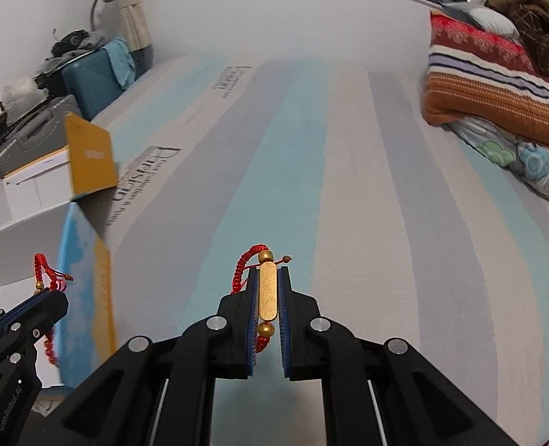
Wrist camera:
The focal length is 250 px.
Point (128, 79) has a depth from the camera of 35 inches.
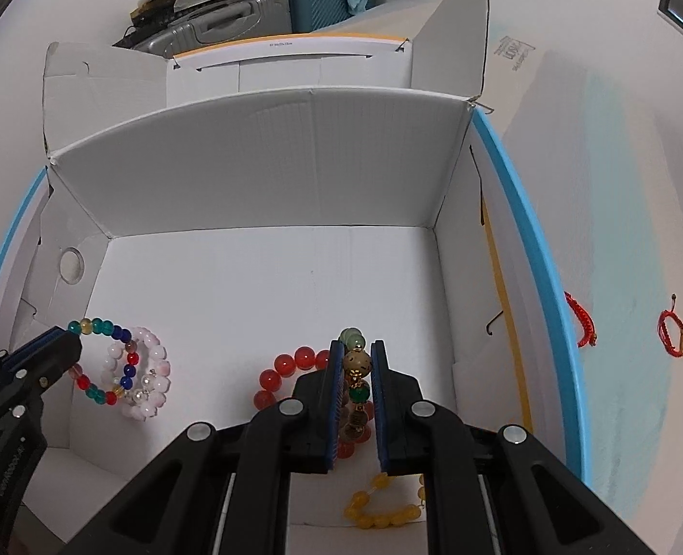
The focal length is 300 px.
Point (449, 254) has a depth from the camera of 8 inches.
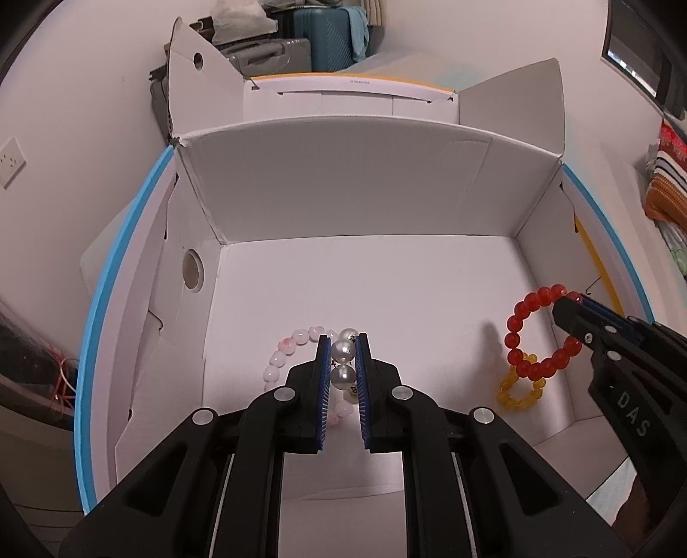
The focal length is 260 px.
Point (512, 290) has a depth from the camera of 9 inches.
